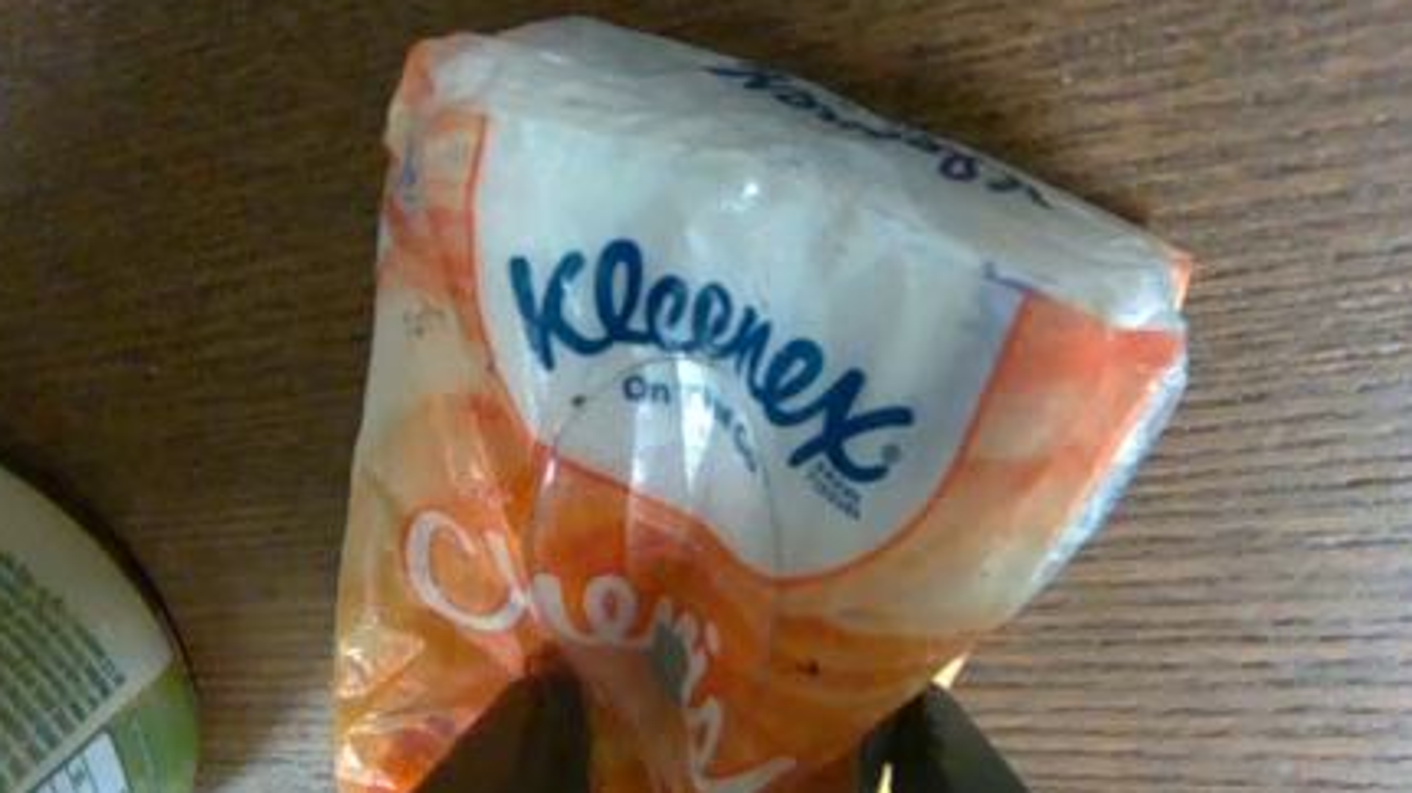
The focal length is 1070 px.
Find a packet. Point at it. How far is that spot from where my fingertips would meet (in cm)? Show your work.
Where the fingertips would meet: pixel (706, 741), depth: about 9.5 cm
Packet: pixel (778, 365), depth: about 6.8 cm
Ahead = object depth - fingertip depth = 6.8 - 9.5 = -2.7 cm
Right of the fingertips: about 0.5 cm
Down from the fingertips: about -3.4 cm
Straight-line distance = sqrt(ahead^2 + right^2 + down^2) = sqrt((-2.7)^2 + 0.5^2 + (-3.4)^2) = 4.4 cm
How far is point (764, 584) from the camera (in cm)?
7.2
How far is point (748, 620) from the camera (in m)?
0.073
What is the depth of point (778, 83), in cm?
7.6
